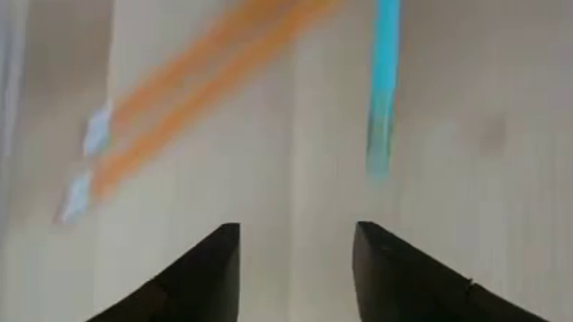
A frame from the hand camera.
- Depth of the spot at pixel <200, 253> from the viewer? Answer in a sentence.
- The distance between the lens and the spot at pixel <200, 253> is 8.6cm.
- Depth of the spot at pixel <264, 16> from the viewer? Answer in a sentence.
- The distance between the lens and the spot at pixel <264, 16> is 22.3cm.
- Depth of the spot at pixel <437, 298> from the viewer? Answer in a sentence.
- The distance between the lens and the spot at pixel <437, 298> is 7.0cm.
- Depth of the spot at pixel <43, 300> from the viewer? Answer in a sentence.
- The distance between the lens and the spot at pixel <43, 300> is 20.9cm.
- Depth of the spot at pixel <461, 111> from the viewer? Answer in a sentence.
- The distance between the lens and the spot at pixel <461, 111> is 21.2cm.
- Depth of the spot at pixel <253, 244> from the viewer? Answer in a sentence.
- The distance between the lens and the spot at pixel <253, 244> is 20.8cm.
